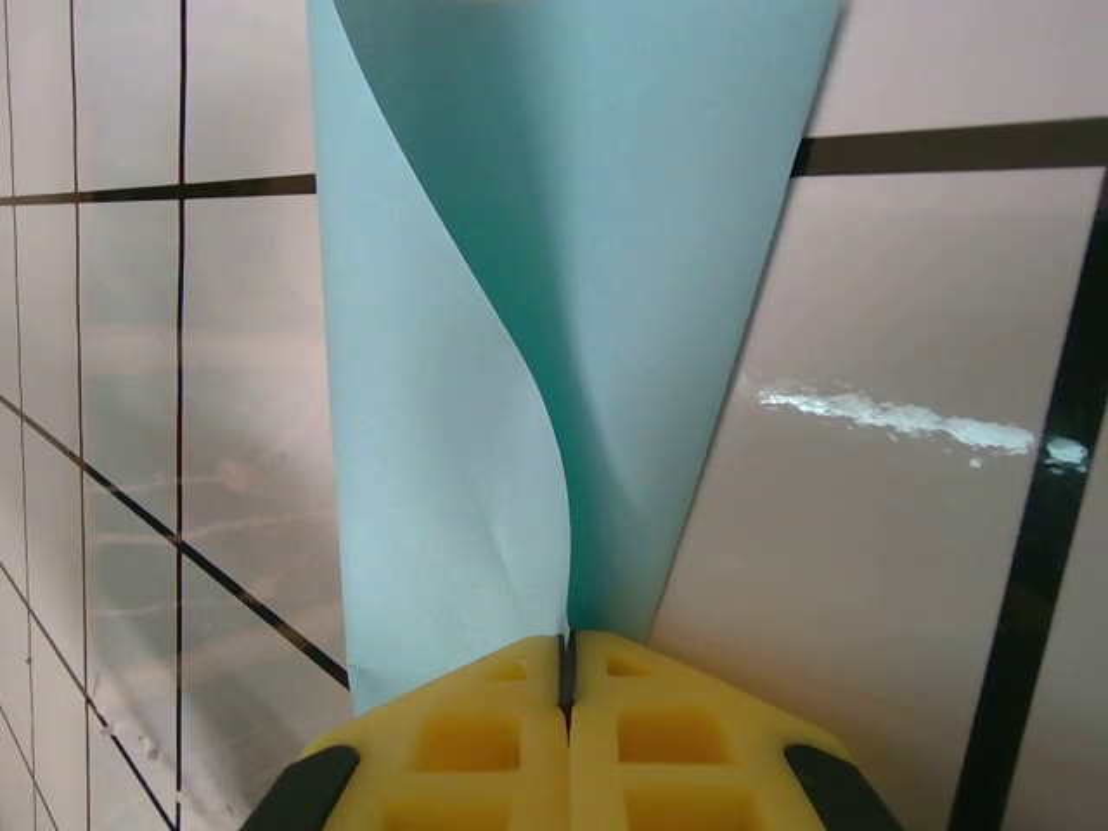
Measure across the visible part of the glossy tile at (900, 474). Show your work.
Real size ≈ 3.0 cm
Opposite edges: (721, 430), (1022, 504)
Size in the image = √((1022 - 721)² + (504 - 430)²) = 310 px
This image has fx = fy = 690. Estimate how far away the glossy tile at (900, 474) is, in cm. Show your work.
Distance from the camera = focal length · real size / size in the image = 690 · 3.0 / 310 = 6.7 cm
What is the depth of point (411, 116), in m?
0.10
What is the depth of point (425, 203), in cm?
10.1
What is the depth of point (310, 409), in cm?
14.4
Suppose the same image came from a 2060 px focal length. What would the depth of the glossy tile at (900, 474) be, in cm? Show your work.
Distance from the camera = focal length · real size / size in the image = 2060 · 3.0 / 310 = 19.9 cm
